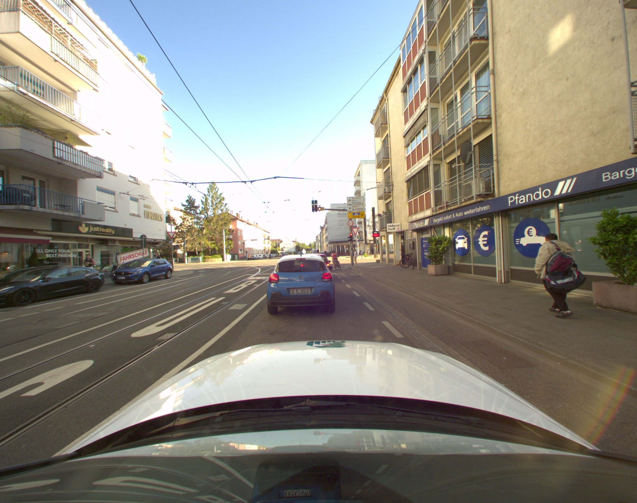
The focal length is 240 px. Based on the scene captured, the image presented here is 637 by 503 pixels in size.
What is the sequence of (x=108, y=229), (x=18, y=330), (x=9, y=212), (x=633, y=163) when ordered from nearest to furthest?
(x=633, y=163), (x=18, y=330), (x=9, y=212), (x=108, y=229)

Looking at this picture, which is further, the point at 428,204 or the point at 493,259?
the point at 428,204

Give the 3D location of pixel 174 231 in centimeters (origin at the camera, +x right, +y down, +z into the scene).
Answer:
(-1518, -184, 2438)

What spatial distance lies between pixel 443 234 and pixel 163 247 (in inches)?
2540

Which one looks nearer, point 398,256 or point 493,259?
point 493,259

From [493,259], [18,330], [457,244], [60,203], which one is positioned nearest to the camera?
[18,330]

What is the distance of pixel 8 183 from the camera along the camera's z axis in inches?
503

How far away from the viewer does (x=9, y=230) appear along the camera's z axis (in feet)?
38.7

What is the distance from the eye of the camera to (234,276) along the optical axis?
15975 mm

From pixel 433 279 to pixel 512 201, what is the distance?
13.2 ft

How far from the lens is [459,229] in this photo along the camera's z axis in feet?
35.4

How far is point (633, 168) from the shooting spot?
449 centimetres

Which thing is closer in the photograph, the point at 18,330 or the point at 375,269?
the point at 18,330

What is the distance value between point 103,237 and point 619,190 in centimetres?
2567

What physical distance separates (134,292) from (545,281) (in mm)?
14283

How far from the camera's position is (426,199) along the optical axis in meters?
12.4

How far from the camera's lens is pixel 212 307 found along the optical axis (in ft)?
22.8

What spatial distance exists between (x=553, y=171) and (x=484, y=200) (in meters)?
2.10

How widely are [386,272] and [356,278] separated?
239cm

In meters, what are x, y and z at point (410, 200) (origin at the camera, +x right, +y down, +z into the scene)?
(5.24, -2.95, 14.31)

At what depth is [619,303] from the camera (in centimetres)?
444

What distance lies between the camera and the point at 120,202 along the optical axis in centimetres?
1862

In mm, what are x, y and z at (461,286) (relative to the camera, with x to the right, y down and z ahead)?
(4622, 1220, 7970)
